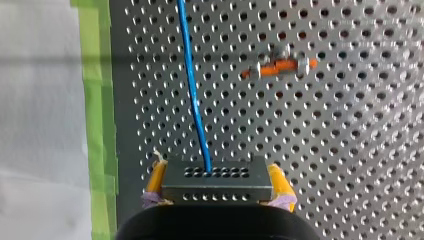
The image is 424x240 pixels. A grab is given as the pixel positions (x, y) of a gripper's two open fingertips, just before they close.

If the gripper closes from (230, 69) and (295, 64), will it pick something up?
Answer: No

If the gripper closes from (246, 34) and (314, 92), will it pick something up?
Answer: Yes

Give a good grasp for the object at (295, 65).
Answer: [[277, 39], [280, 89]]

